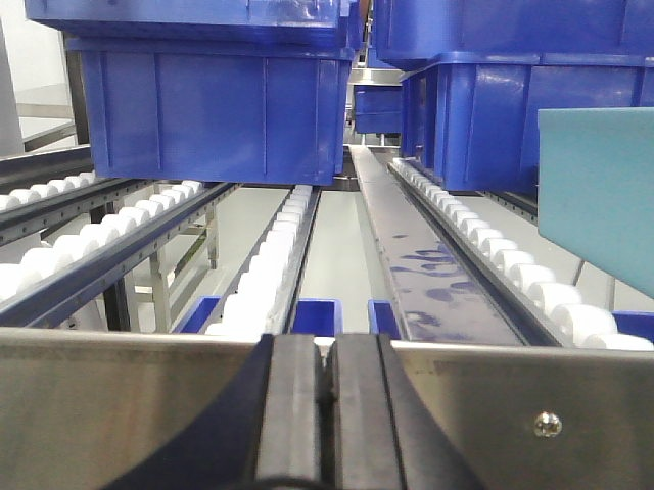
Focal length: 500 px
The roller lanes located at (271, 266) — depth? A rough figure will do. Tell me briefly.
The depth is 0.34 metres.
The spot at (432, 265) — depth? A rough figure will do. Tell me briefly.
The depth is 0.31 metres.
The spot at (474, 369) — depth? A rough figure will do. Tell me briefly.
The depth is 0.15 metres.
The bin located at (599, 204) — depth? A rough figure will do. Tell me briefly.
The depth is 0.35 metres.
